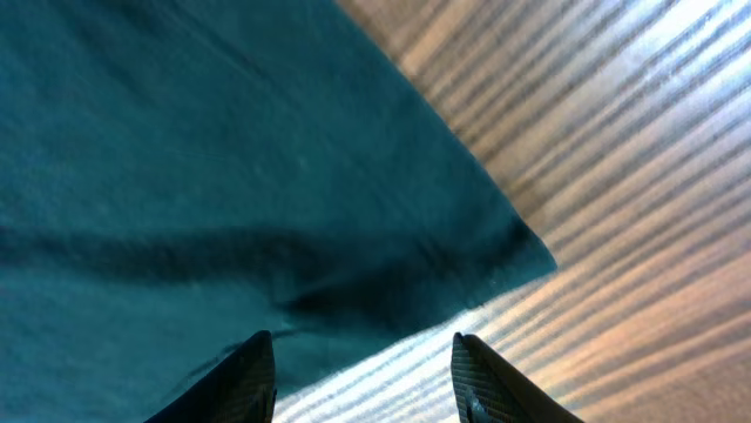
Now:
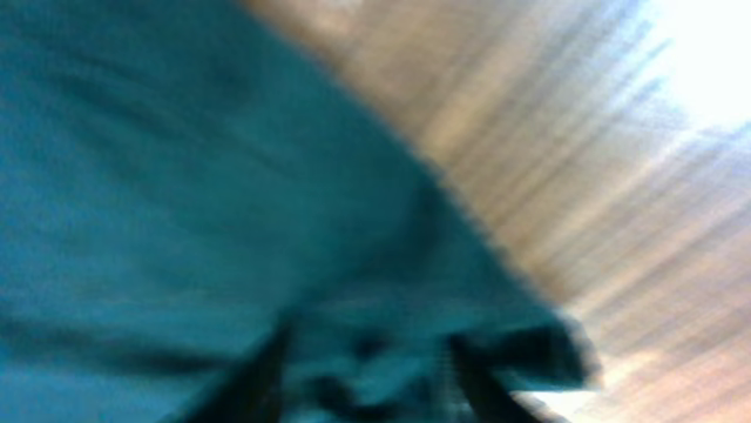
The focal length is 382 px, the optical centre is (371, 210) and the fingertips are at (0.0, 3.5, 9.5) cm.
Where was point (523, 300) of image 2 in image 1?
[498, 203]
